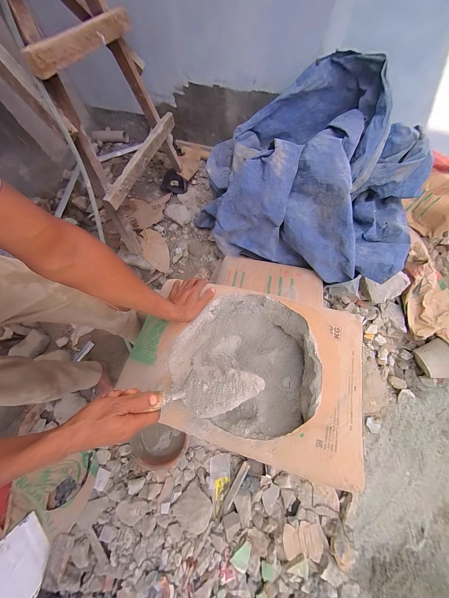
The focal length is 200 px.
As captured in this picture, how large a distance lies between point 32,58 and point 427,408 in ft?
7.698

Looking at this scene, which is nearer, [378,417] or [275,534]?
[275,534]

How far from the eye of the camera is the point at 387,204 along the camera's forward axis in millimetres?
1141

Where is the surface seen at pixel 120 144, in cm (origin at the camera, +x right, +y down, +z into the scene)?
(-96.7, -144.4, 184.6)

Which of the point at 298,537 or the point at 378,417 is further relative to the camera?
the point at 378,417

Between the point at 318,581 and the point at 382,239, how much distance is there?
1643mm

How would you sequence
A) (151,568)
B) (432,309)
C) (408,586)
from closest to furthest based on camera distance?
(151,568)
(408,586)
(432,309)

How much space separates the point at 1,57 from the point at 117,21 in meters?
0.522

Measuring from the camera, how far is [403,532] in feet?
3.134

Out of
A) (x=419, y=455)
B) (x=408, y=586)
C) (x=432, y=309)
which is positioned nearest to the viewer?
(x=408, y=586)

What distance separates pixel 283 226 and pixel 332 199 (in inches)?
9.31

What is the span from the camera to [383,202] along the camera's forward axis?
1157mm

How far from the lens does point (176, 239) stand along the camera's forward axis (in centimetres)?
140.8

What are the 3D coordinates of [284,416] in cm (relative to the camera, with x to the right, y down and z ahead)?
(14.0, 27.3, 46.3)

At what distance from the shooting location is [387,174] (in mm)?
968

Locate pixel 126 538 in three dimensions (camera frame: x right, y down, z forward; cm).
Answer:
(-41.0, 100.6, 83.1)

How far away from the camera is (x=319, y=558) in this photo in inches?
35.03

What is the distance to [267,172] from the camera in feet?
2.886

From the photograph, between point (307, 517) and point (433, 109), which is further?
point (433, 109)

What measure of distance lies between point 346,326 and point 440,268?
162.0cm

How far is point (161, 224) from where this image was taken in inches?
57.76

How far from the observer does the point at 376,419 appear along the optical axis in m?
1.101

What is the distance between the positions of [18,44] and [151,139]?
62.6 cm
